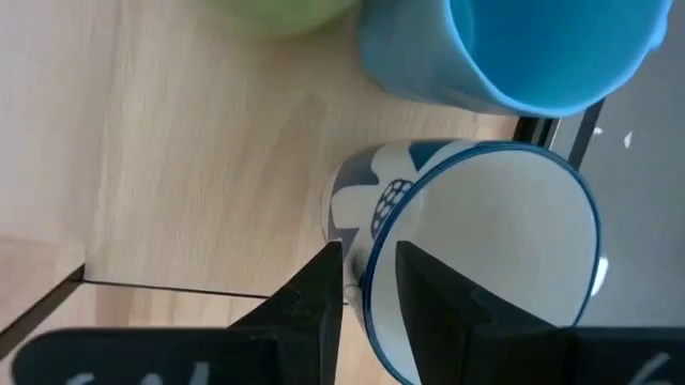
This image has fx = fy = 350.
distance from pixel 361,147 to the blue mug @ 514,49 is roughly 9.1 cm
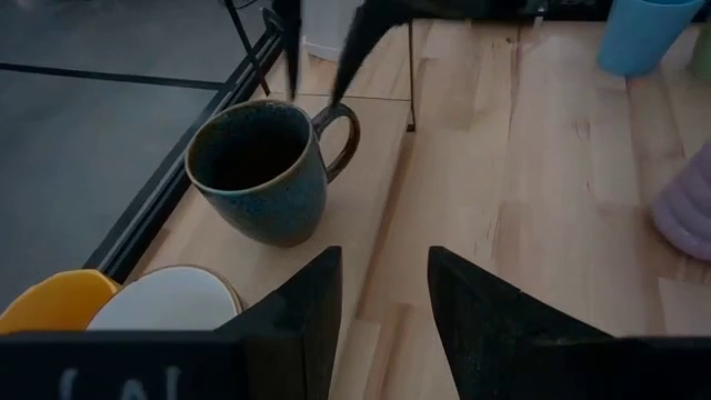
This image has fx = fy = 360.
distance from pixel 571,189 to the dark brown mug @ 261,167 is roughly 33.1 cm
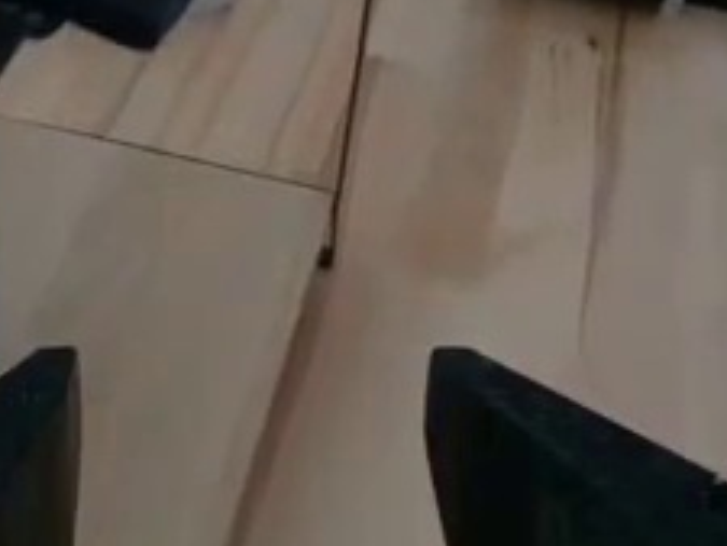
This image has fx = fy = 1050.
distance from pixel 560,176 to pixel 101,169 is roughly 24.6 cm
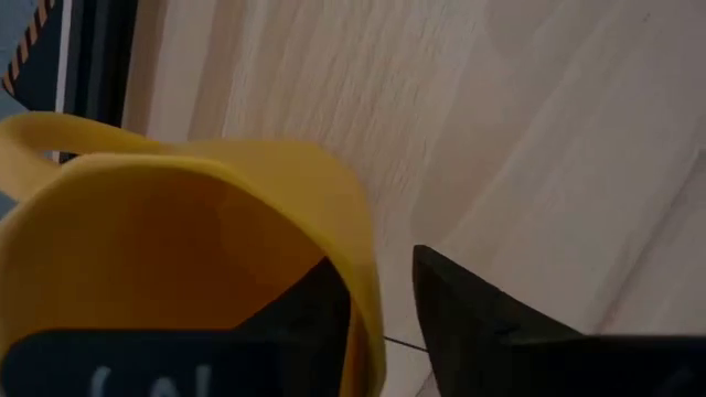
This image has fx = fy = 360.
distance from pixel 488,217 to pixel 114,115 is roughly 18.7 cm
